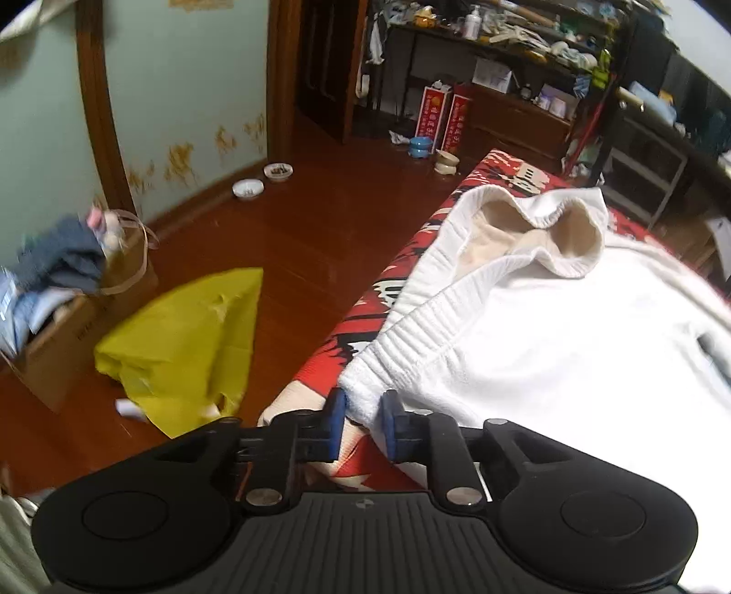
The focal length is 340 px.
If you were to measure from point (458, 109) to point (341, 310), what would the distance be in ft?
4.28

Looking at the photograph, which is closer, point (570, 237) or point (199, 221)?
point (570, 237)

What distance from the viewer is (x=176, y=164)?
953 mm

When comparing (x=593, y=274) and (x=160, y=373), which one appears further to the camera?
(x=160, y=373)

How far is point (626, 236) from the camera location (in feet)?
1.28

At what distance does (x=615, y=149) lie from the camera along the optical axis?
1.18 metres

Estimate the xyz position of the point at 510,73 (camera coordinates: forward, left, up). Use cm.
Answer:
(115.2, -65.7, 113.3)

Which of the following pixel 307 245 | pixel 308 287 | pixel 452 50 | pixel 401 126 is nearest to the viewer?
pixel 308 287

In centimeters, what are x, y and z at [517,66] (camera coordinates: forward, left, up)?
(113.6, -69.8, 118.2)

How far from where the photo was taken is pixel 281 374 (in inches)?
29.59

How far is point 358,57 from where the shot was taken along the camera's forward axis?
1.28 metres

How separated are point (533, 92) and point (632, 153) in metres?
0.58

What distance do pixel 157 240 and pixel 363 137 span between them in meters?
1.30

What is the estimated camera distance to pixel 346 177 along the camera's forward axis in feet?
4.59

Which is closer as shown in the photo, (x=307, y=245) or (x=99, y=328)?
(x=99, y=328)

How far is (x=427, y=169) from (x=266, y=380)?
133.5cm

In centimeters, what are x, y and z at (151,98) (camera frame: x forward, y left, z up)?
(71.3, 65.5, 67.7)

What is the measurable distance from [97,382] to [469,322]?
33.89 inches

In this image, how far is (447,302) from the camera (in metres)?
0.19

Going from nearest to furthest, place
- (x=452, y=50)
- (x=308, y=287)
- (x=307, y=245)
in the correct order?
(x=308, y=287), (x=307, y=245), (x=452, y=50)

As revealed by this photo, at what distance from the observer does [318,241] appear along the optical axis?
1.08 m

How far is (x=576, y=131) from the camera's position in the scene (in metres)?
1.12

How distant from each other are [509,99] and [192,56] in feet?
4.32
